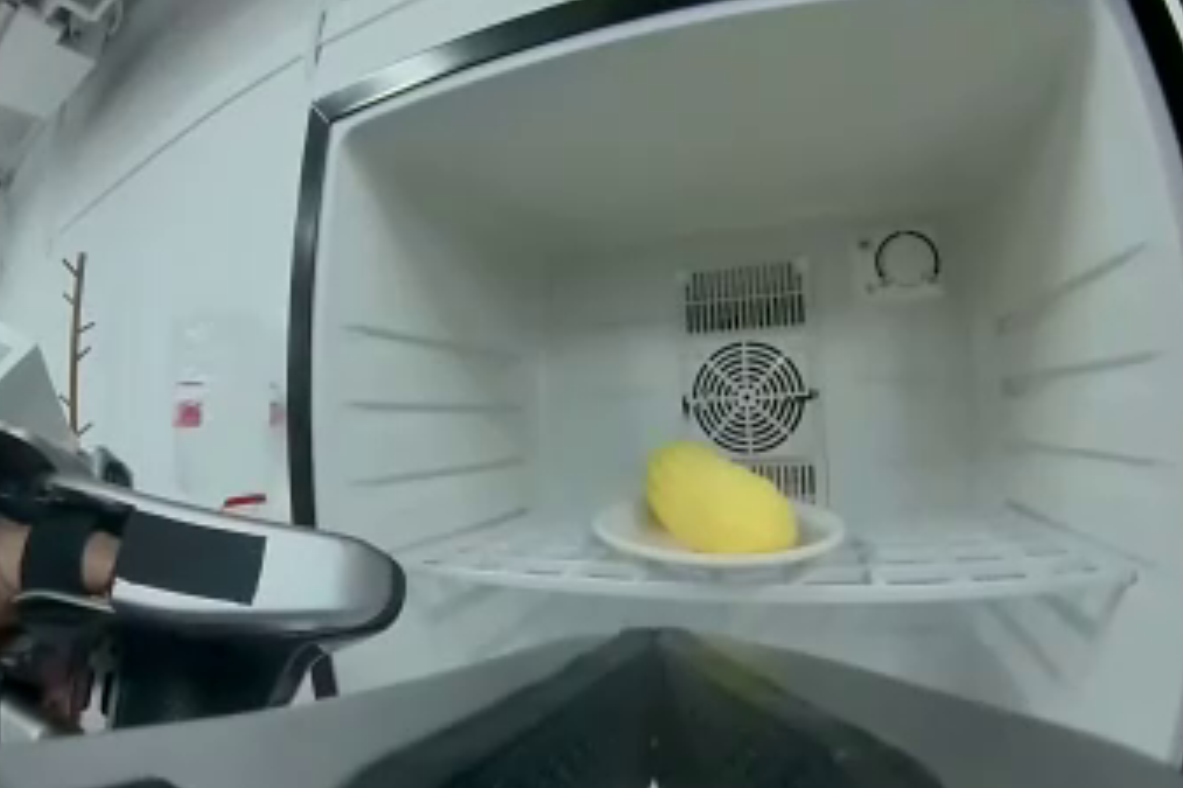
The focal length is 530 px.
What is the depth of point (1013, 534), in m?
0.25
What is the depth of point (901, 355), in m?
0.35
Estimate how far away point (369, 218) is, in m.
0.26
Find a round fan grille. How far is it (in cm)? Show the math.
Pixel: (750, 394)
Edge pixels: (709, 358), (788, 437)
Span in pixels = √((788 - 709)² + (437 - 358)²) = 112 px
Actual span ≈ 8.0 cm
Depth = focal length × actual span / span in pixels = 530 × 8.0 / 112 = 37.9 cm
